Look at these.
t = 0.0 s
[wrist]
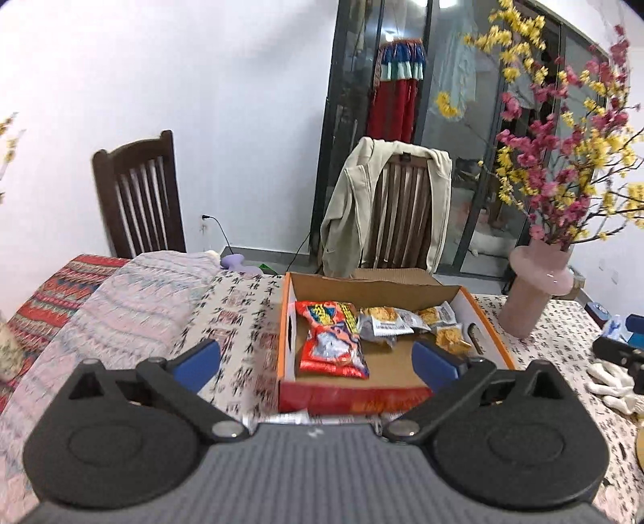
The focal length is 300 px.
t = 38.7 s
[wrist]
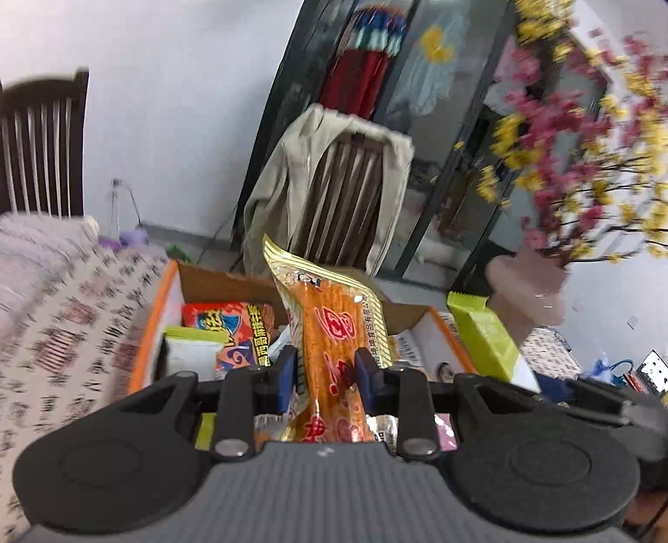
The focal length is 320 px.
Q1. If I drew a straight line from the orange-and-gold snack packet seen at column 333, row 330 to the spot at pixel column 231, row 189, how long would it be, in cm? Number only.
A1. 159.9

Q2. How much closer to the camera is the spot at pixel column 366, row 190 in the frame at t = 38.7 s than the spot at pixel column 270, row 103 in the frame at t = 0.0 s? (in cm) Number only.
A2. 36.7

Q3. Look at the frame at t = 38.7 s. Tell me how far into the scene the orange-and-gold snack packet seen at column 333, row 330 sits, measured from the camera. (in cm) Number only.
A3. 15.2

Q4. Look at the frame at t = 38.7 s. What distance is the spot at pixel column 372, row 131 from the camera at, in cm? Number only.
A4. 103.9

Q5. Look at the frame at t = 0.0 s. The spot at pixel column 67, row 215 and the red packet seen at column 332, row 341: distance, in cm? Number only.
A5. 65.1

